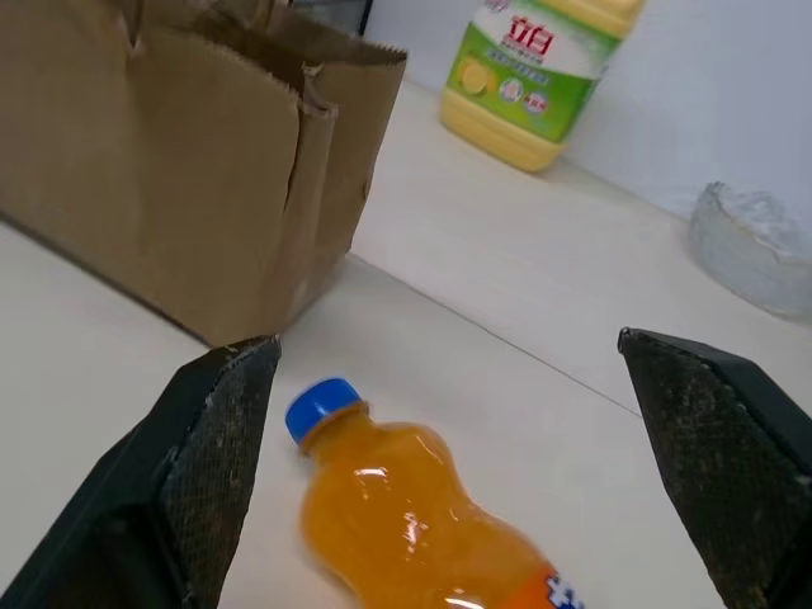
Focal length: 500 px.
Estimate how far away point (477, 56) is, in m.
0.49
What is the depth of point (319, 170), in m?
0.17
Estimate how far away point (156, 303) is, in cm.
21.7
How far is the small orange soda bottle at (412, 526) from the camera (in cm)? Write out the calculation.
Actual size ≈ 4.8 cm
Endpoints: (345, 585), (461, 484)
Size in pixels = √((461 − 345)² + (585 − 484)²) = 154 px
Distance from the camera = focal length × actual size ÷ size in pixels = 500 × 4.8 ÷ 154 = 15.6 cm
